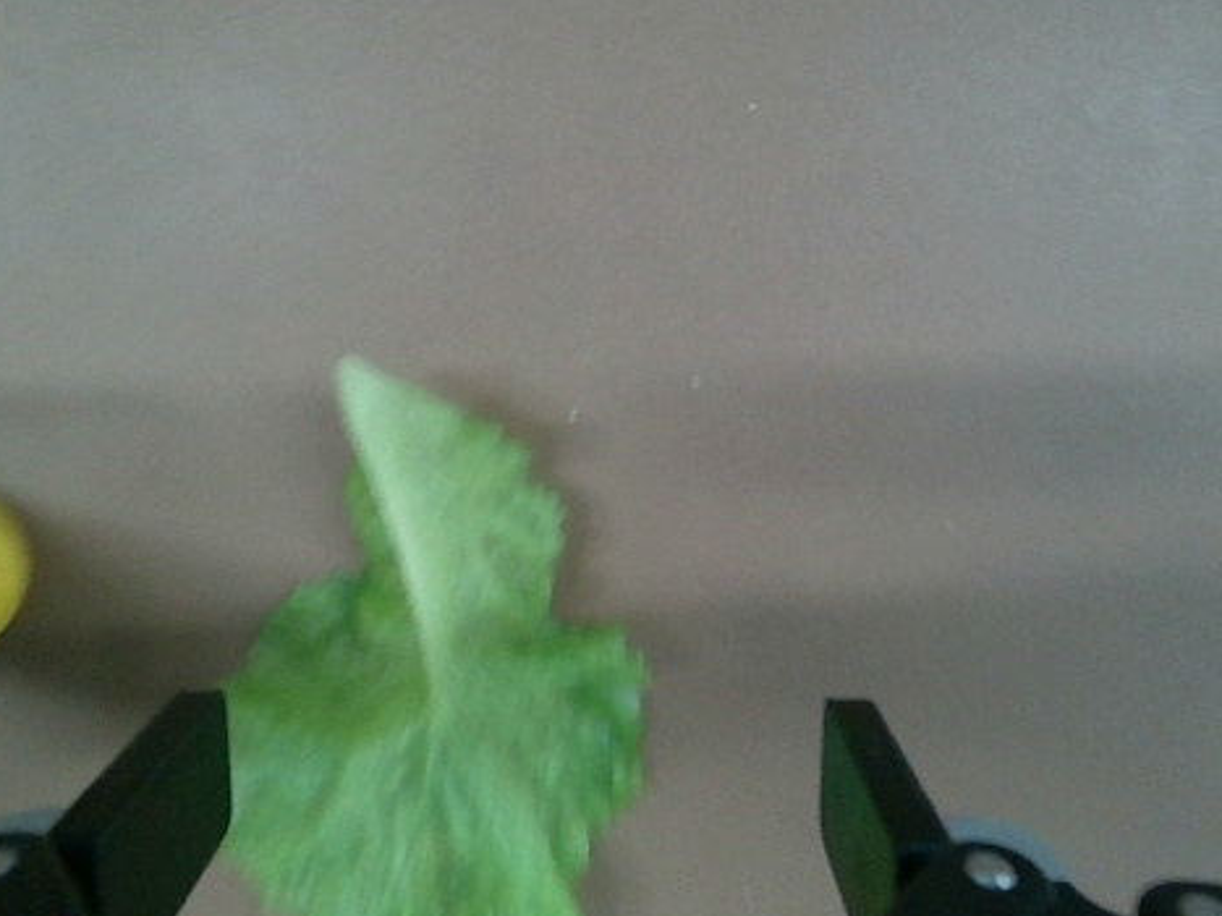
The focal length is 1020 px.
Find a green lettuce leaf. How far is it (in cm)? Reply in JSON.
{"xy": [433, 739], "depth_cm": 25.5}
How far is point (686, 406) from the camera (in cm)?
26.8
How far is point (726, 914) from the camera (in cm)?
28.1
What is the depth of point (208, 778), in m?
0.143
